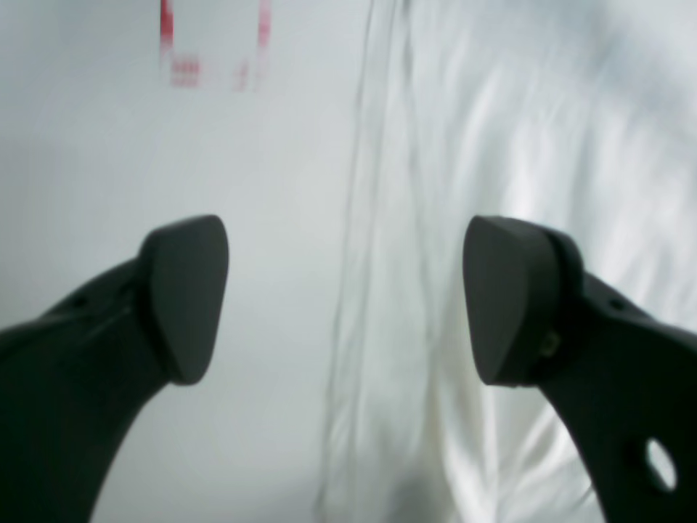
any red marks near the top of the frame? Yes, at the upper left
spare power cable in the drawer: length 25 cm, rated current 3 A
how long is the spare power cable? The spare power cable is 25 cm long.
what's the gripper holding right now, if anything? Nothing, the jaws are open
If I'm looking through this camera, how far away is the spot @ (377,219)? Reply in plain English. The spot @ (377,219) sits about 0.297 meters away.
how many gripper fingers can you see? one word Two
